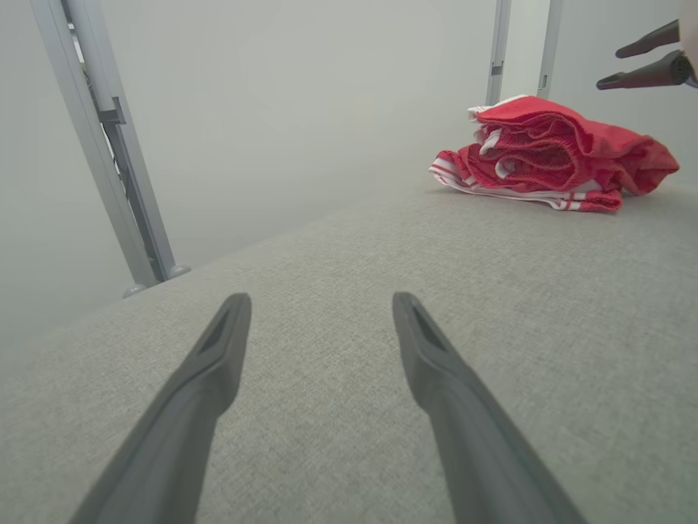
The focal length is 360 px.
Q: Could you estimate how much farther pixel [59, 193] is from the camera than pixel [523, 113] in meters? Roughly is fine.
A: 0.10 m
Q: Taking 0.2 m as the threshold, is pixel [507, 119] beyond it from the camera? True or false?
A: True
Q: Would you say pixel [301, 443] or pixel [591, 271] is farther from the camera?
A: Pixel [591, 271]
